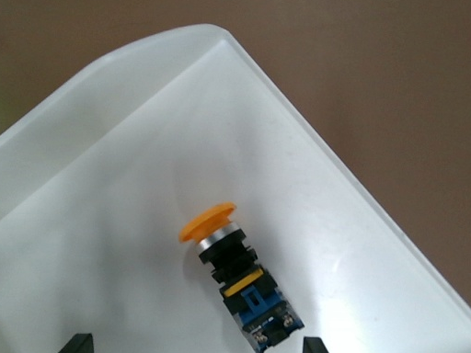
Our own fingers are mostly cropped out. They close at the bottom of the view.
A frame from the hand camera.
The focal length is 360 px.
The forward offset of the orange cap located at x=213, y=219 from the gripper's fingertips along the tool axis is 1 inch.
